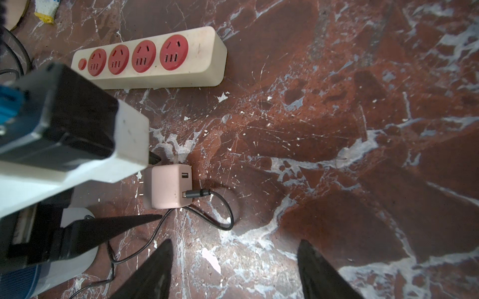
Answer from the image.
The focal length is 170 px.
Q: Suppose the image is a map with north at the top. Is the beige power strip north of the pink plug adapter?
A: Yes.
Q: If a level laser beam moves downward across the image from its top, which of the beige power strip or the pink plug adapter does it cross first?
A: The beige power strip.
